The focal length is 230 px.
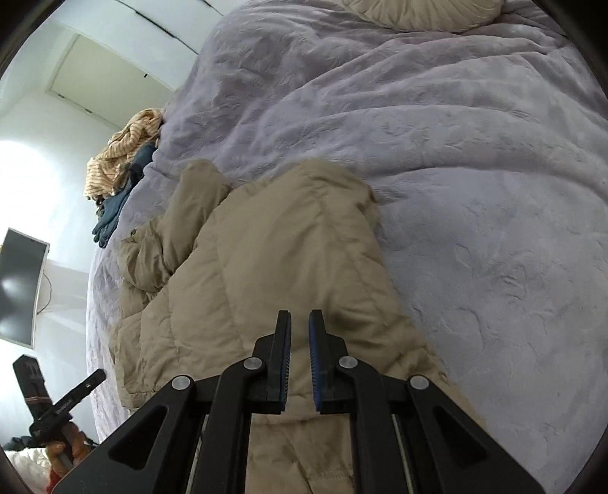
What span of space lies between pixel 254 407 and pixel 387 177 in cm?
19.4

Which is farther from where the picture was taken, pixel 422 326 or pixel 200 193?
pixel 200 193

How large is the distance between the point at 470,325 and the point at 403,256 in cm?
7.1

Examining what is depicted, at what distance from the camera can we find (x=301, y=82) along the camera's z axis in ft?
1.067

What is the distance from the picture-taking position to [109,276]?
0.414m

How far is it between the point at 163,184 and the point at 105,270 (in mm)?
283

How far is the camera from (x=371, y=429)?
0.157 feet

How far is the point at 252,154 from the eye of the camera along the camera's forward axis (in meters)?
0.312

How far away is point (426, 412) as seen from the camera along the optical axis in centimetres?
5.1

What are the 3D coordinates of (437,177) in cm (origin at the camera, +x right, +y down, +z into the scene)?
(11.5, -6.7, 15.9)

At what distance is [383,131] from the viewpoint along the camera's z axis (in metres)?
0.199

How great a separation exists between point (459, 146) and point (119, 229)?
0.602 m

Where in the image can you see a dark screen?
(19, 285)

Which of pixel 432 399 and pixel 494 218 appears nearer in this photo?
pixel 432 399

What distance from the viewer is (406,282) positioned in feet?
0.497

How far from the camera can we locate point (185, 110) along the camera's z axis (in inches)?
16.18

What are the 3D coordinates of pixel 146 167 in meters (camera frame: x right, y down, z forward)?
(-0.340, -0.206, 0.414)

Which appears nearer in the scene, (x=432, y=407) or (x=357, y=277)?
(x=432, y=407)
